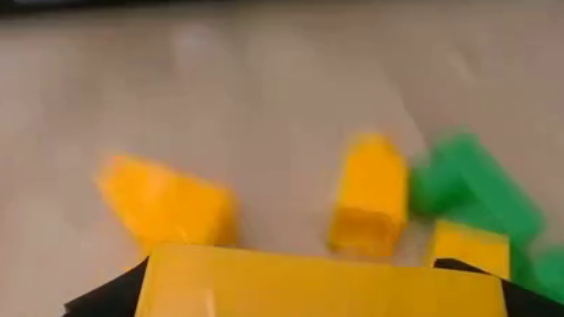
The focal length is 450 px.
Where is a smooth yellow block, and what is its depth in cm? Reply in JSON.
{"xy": [463, 242], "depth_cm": 19.1}
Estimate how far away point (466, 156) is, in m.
0.225
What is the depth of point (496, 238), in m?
0.192
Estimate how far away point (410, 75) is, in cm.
30.6
